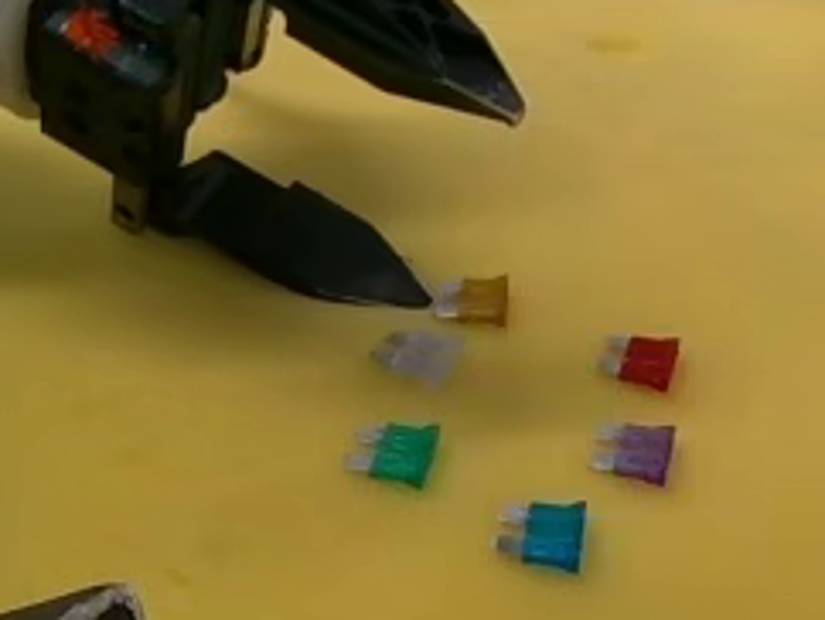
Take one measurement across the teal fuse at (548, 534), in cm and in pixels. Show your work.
Physical size ~ 1.8 cm
Edges: (503, 527), (584, 540)
Size in pixels = sqrt((584 - 503)**2 + (540 - 527)**2) = 82 px
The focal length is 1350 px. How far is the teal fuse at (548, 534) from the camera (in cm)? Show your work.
Depth = focal length * physical size / size in pixels = 1350 * 1.8 / 82 = 29.6 cm
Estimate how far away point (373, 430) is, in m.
0.318
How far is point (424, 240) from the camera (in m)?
0.387
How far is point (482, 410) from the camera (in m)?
0.331
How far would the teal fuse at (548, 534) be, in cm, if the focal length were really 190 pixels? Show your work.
Depth = focal length * physical size / size in pixels = 190 * 1.8 / 82 = 4.2 cm
